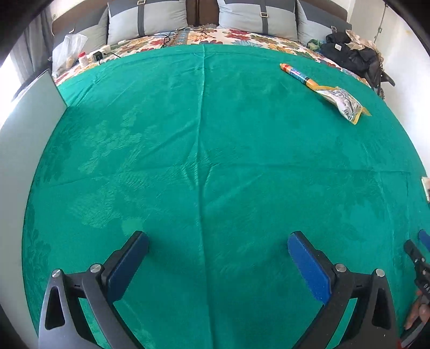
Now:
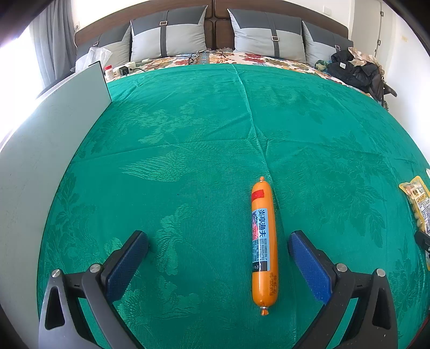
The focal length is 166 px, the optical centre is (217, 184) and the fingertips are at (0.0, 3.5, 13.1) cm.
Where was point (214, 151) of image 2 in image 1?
[142, 186]
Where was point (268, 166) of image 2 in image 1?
[201, 211]
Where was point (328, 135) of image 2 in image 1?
[305, 148]
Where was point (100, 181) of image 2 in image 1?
[50, 218]
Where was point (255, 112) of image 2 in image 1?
[206, 117]
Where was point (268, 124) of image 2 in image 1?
[218, 138]
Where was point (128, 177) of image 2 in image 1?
[69, 217]
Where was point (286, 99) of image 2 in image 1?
[257, 91]
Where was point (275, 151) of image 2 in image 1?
[217, 184]
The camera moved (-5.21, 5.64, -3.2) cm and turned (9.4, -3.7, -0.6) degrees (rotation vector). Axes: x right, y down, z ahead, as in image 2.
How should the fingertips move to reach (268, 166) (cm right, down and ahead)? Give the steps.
Same point in image 1: (201, 211)
Lens distortion: small
With the camera's turn undone = (201, 211) rotated by (-9.4, 3.7, 0.6) degrees = (211, 240)
Parallax in y = 240 - 166 = 74 px
Pixels from centre = 240 - 184 = 56 px
Depth = (focal length * move down - pixels from centre * move ahead) / parallax = (166 * 5.64 - 56 * (-3.2)) / 74 = (936.24 - (-179.2)) / 74 = 1115.44 / 74 = 15.1 cm
Right of the camera ≈ 4.8 cm
Down from the camera ≈ -1.7 cm
From the fingertips = (right, down, depth) - fingertips = (4.8, -1.7, 15.1) - (0.0, 3.5, 13.1) = (4.8, -5.2, 2.0) cm
Is that point where the fingertips would close? no
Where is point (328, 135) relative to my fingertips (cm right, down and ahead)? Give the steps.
Same point in image 1: (305, 148)
Lens distortion: too large to triangulate
Estimated depth ≈ 18.8 cm
Right of the camera ≈ 15.7 cm
Down from the camera ≈ -6.9 cm
From the fingertips = (right, down, depth) - fingertips = (15.7, -6.9, 18.8) - (0.0, 3.5, 13.1) = (15.7, -10.4, 5.7) cm
Is that point where the fingertips would close? no
